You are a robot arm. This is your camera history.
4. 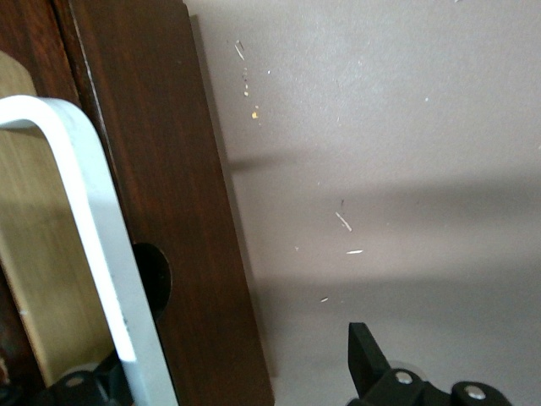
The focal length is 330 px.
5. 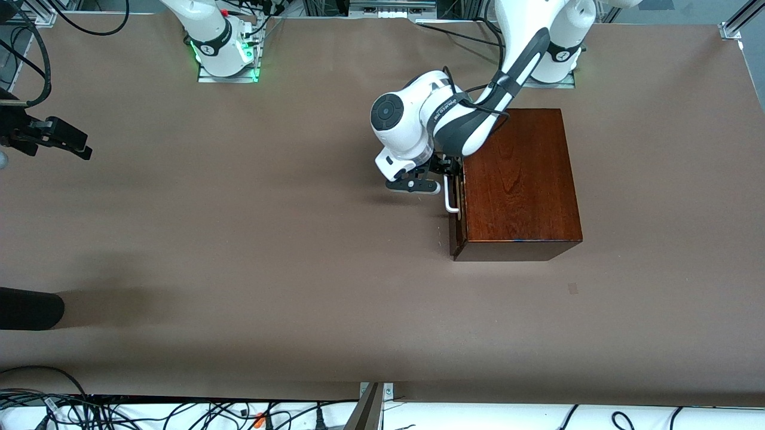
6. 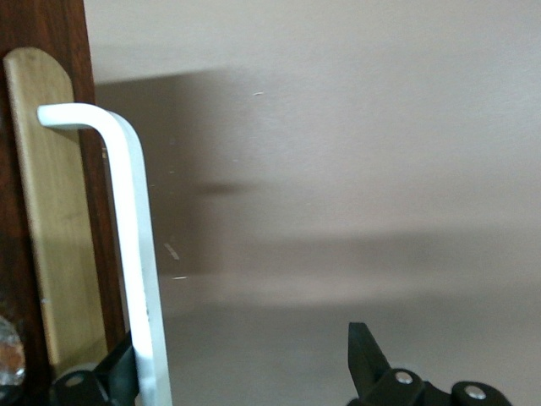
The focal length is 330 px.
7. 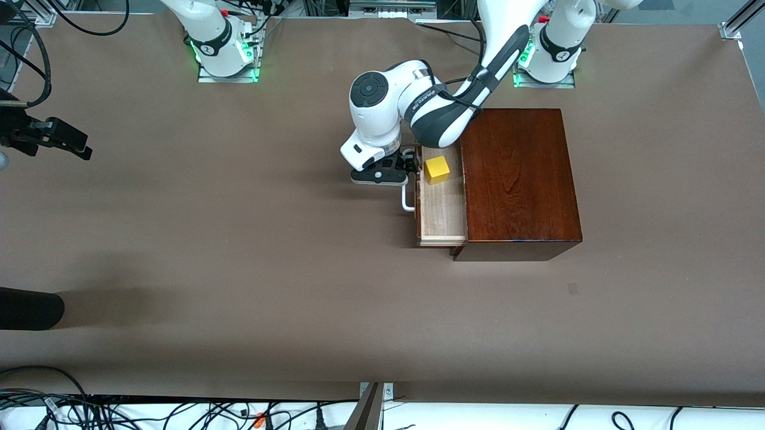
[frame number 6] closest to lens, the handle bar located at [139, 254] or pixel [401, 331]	The handle bar located at [139, 254]
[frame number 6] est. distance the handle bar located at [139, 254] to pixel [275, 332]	19.2 centimeters
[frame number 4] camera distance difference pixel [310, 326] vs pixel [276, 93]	3.5 centimeters
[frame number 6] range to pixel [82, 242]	13.6 centimeters
